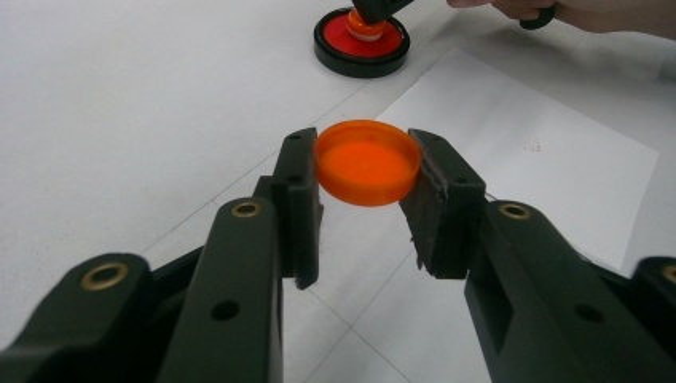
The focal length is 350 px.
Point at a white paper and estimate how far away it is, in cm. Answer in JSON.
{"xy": [555, 163], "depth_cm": 20.7}
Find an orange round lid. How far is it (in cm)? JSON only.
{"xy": [367, 155], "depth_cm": 10.7}
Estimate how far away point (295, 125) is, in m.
0.210
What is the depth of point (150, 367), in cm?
6.1
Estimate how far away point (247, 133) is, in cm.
20.4
